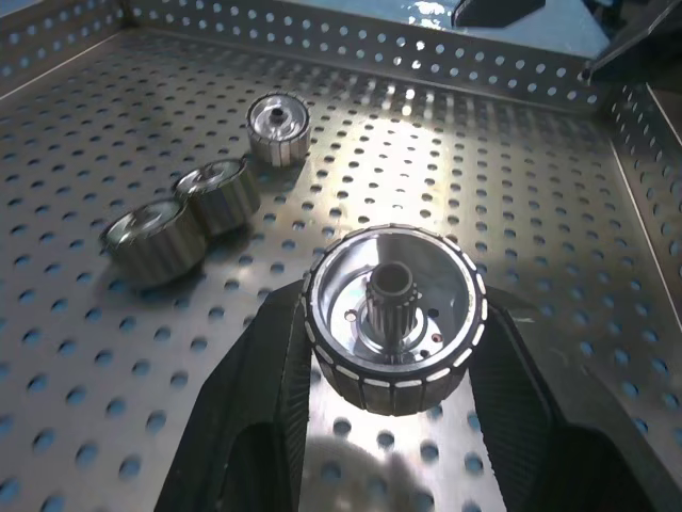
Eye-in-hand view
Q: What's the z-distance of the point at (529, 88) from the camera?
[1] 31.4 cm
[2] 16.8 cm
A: 1
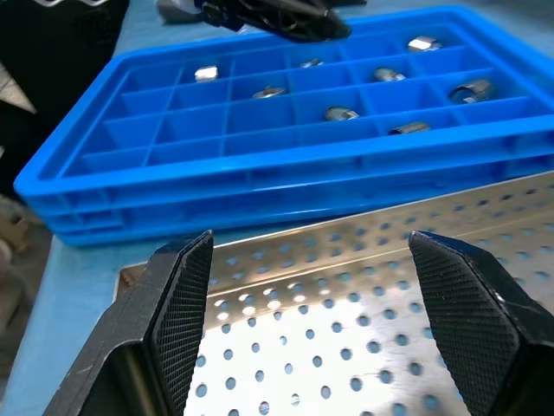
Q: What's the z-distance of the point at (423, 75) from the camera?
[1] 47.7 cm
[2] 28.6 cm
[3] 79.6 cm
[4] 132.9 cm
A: 2
